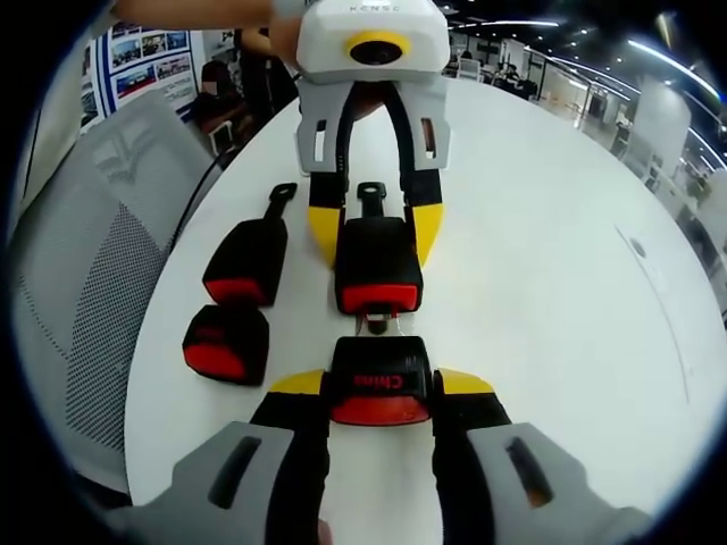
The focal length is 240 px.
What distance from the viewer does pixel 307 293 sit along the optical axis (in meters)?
0.17

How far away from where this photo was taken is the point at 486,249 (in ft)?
0.64

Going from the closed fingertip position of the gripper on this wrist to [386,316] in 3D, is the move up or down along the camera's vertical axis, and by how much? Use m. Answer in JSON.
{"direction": "up", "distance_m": 0.036}

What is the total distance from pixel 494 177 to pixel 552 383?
256 millimetres

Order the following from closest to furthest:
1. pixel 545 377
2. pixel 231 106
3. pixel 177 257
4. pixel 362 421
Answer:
pixel 362 421
pixel 545 377
pixel 177 257
pixel 231 106

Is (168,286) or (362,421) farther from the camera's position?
(168,286)

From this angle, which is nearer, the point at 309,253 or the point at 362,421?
the point at 362,421

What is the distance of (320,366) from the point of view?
133mm

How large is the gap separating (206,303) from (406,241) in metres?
0.16

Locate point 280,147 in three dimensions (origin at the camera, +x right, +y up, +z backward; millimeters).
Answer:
(-150, 206, -342)

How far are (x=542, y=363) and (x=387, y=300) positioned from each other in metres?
0.12

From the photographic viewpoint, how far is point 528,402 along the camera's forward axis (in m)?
0.11

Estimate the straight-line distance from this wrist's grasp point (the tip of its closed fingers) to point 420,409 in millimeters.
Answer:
35

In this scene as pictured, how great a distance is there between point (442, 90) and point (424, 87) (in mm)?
12

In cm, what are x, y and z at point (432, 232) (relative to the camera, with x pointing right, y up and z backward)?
(4.2, 2.6, -15.8)

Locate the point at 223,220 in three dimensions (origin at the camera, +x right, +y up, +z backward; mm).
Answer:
(-161, 55, -224)

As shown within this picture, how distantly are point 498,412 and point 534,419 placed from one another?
0.08 m

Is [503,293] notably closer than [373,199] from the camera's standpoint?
Yes

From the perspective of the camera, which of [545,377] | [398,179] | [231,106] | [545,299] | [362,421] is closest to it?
[362,421]

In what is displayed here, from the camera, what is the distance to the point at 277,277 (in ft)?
0.52

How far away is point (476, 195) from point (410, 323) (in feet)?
0.58

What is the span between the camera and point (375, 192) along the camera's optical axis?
0.727 ft

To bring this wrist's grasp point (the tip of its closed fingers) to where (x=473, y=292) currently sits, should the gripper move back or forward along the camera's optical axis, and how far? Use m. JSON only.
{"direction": "forward", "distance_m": 0.040}

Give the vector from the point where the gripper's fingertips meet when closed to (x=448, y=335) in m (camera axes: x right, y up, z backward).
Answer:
(0.046, 0.020, -0.020)

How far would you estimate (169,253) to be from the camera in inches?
7.82

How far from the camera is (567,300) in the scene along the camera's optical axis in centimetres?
15.7

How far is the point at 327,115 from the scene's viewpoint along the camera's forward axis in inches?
4.62
